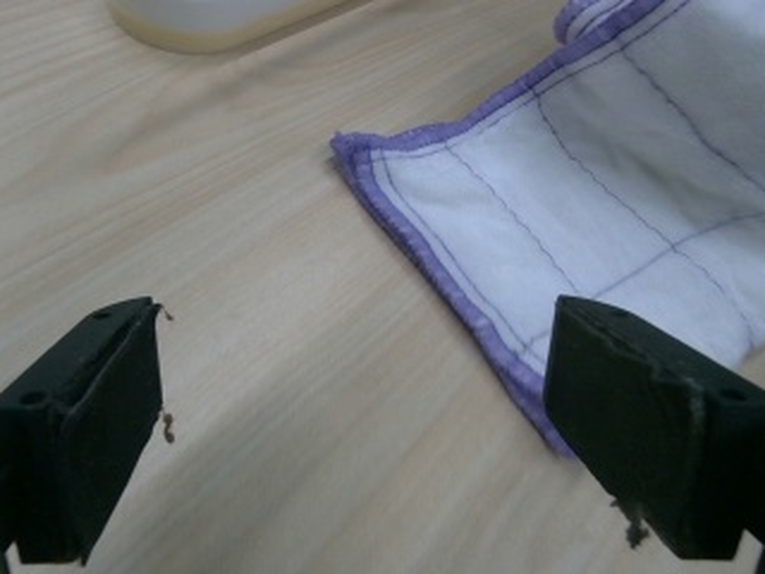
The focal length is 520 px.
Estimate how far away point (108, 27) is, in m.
0.214
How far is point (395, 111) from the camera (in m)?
0.223
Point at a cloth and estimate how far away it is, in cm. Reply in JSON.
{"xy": [617, 190], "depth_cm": 21.8}
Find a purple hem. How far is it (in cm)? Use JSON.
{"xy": [352, 147], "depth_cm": 19.3}
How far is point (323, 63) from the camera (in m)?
0.231
